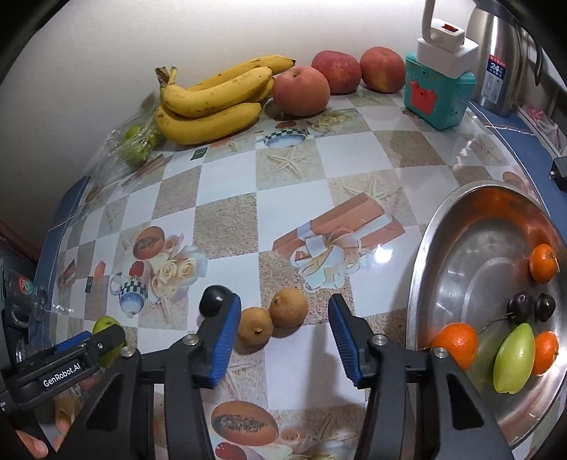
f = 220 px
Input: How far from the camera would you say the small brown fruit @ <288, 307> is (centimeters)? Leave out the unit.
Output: 12.9
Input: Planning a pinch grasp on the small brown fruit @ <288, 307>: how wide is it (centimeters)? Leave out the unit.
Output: 2.4
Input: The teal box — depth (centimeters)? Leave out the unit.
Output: 15.7
